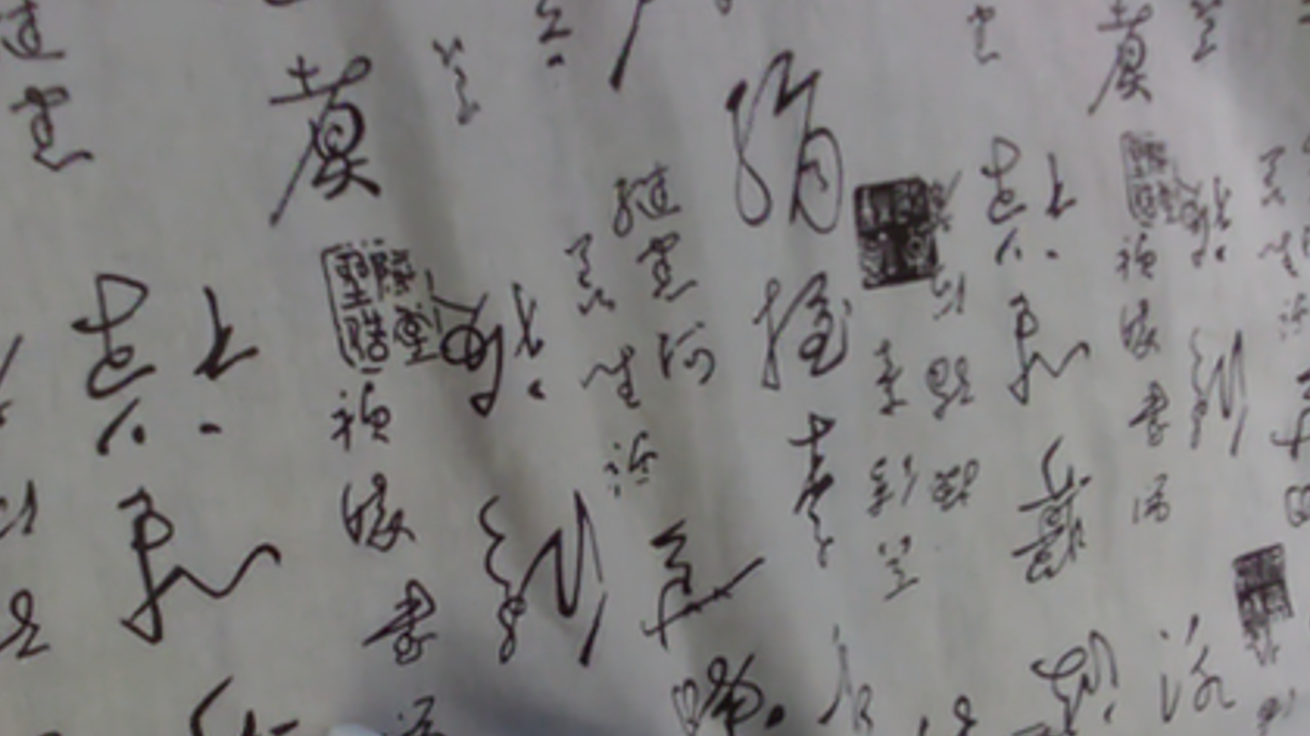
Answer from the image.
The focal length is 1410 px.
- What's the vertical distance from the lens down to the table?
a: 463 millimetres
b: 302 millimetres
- b
